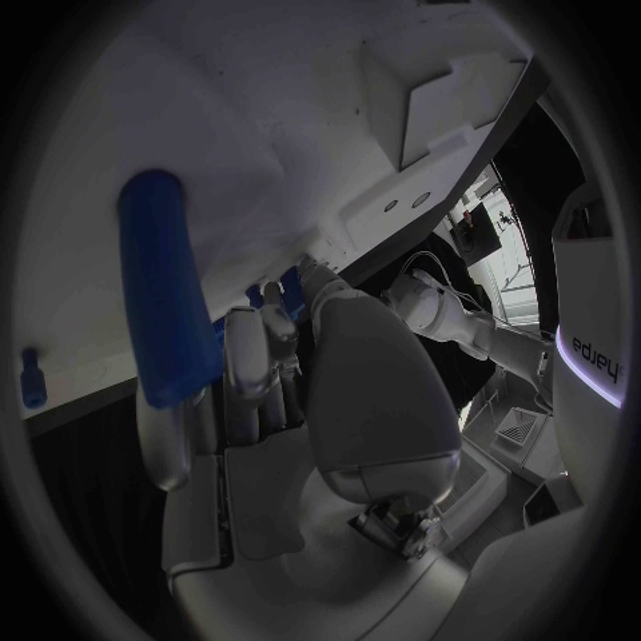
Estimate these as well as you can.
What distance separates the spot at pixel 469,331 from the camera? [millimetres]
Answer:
367 mm
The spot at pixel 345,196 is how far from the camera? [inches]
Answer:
4.1 in
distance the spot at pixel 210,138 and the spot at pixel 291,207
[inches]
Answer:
2.5 in
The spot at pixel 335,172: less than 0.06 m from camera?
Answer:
no
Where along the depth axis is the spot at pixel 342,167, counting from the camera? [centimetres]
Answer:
7.7 cm
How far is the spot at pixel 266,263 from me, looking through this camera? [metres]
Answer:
0.127 m
